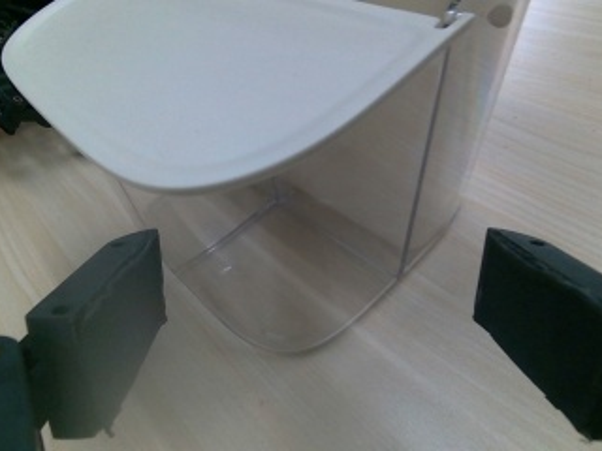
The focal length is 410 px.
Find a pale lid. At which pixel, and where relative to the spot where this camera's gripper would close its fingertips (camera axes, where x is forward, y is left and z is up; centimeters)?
(234,85), offset (0.1, 2.3, 4.6)

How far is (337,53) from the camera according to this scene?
4.47 inches

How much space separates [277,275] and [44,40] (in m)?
0.142

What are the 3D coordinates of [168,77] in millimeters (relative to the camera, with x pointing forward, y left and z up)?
(122, 40, 45)

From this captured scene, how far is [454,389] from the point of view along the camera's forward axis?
0.165 m

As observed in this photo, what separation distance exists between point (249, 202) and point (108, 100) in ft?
0.440

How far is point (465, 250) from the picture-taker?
0.692ft

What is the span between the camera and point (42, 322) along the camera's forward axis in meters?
0.063

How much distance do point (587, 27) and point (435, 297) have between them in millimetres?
327

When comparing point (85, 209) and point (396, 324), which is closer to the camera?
point (396, 324)

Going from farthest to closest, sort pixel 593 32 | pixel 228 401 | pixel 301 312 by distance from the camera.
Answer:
pixel 593 32 → pixel 301 312 → pixel 228 401

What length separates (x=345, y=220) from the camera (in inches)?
9.13

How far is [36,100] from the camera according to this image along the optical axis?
0.415ft

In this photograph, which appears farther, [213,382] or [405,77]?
[213,382]

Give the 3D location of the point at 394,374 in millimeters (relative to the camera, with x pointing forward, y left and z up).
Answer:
(171, -38, -62)

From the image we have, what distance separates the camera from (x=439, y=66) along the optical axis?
0.118 meters

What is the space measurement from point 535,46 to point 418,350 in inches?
12.01

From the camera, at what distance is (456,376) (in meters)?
0.169
